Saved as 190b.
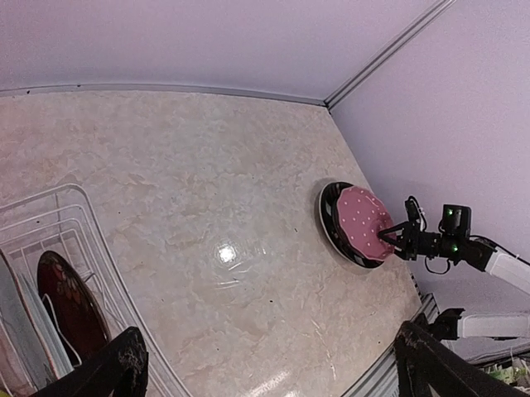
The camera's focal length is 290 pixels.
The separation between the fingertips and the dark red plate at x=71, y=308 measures 0.26 m.
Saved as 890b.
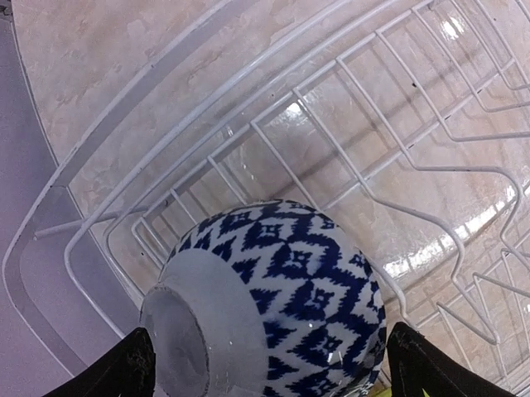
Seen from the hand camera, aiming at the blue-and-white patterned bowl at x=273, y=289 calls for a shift up.
